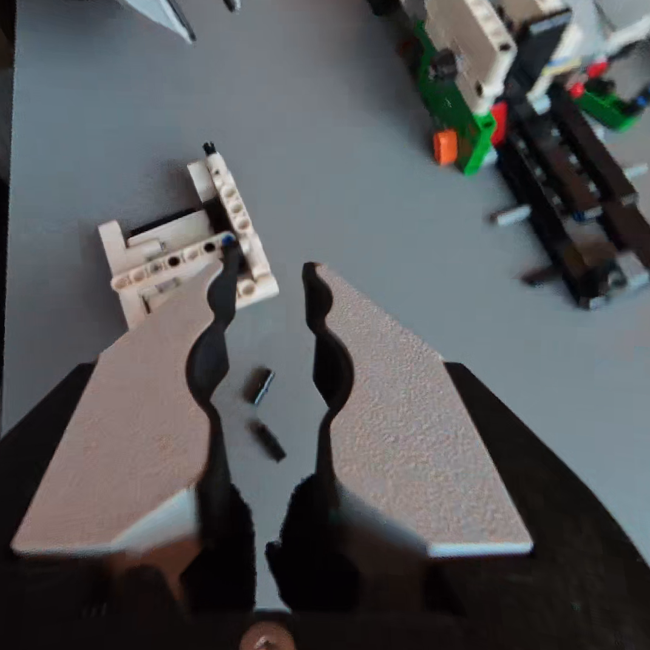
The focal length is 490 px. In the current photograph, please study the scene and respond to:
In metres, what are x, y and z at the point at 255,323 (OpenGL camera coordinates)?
(-0.033, 0.001, -0.216)

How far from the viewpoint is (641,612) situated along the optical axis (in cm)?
6.1

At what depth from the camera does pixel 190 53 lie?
0.845 ft

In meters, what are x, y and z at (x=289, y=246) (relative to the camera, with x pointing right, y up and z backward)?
(-0.019, 0.037, -0.227)

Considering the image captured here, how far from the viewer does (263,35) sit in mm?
261

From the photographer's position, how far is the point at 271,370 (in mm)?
207

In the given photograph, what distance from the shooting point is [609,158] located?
0.22m

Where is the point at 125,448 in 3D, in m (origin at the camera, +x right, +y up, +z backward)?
(-0.032, -0.019, -0.074)

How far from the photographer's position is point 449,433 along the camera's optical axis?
0.08m

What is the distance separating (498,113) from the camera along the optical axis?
0.23 metres

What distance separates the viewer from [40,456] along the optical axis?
0.07 meters

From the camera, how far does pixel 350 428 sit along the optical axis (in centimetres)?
8.2
